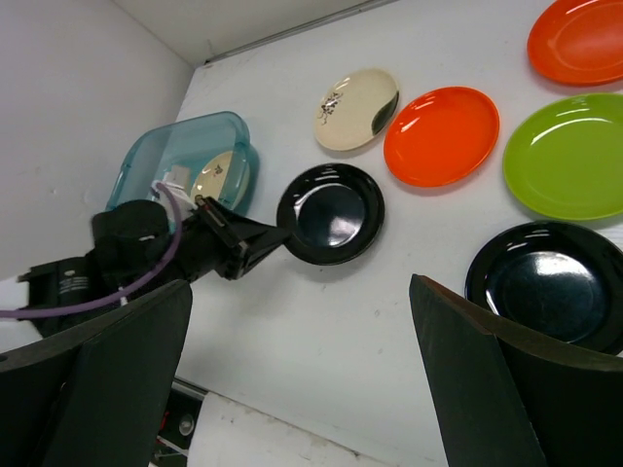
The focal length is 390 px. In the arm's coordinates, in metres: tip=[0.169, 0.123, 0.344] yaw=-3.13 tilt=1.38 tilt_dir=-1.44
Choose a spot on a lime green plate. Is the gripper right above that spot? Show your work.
Lime green plate: pixel (563, 156)
Going straight down, the gripper lands at: (480, 375)
Gap right in the picture ≈ 0.133 m
Gap up in the picture ≈ 0.216 m
Picture right, in the arm's axes = (cos(yaw), sin(yaw)) = (cos(-3.13), sin(-3.13)) = (-1.000, -0.012)
Picture up, in the arm's axes = (-sin(yaw), cos(yaw)) = (0.012, -1.000)
Move = gap right × picture right + gap up × picture up = 0.133 × (-1.000, -0.012) + 0.216 × (0.012, -1.000) = (-0.130, -0.218) m
New position = tip + move = (0.169, 0.123) + (-0.130, -0.218) = (0.039, -0.095) m
Distance to move = √((-0.130)² + (-0.218)²) = 0.254 m
Lined up (within 0.02 m)? 0.254 ≥ 0.02, so no
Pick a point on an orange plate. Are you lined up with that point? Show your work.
Orange plate: pixel (442, 135)
Going straight down, the gripper lands at: (480, 375)
Gap right in the picture ≈ 0.013 m, after correcting for the viewing angle (in raw pixels, the point is left of the landing spot)
Gap up in the picture ≈ 0.301 m
Picture right, in the arm's axes = (cos(yaw), sin(yaw)) = (cos(-3.13), sin(-3.13)) = (-1.000, -0.012)
Picture up, in the arm's axes = (-sin(yaw), cos(yaw)) = (0.012, -1.000)
Move = gap right × picture right + gap up × picture up = 0.013 × (-1.000, -0.012) + 0.301 × (0.012, -1.000) = (-0.009, -0.301) m
New position = tip + move = (0.169, 0.123) + (-0.009, -0.301) = (0.160, -0.178) m
Distance to move = √((-0.009)² + (-0.301)²) = 0.301 m
Lined up (within 0.02 m)? 0.301 ≥ 0.02, so no
